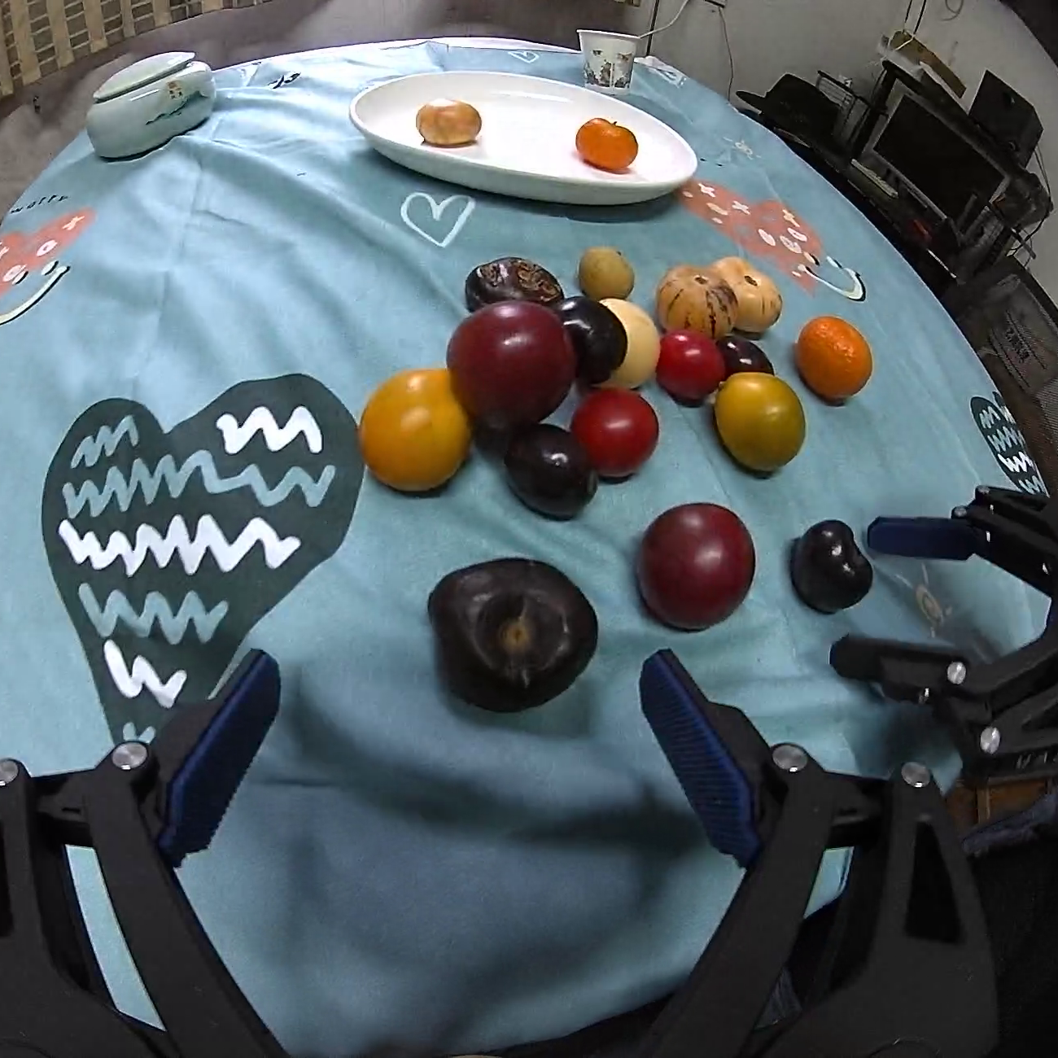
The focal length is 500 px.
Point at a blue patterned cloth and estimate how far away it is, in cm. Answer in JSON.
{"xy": [121, 483], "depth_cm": 16.0}
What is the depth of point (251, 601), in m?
0.144
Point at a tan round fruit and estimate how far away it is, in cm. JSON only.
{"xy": [605, 273], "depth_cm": 21.0}
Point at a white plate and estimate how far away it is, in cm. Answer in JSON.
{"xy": [523, 152], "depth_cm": 28.6}
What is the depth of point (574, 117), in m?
0.326
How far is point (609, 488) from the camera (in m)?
0.176
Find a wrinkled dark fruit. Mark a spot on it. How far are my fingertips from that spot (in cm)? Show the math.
Where the fingertips would meet: pixel (457, 646), depth ≈ 13.1 cm
Wrinkled dark fruit: pixel (514, 630), depth ≈ 13.2 cm
Ahead = object depth − fingertip depth = 13.2 − 13.1 = 0.1 cm
Right of the fingertips ≈ 1.5 cm
Down from the fingertips ≈ -0.4 cm
Straight-line distance = √(ahead² + right² + down²) = √(0.1² + 1.5² + (-0.4)²) = 1.6 cm
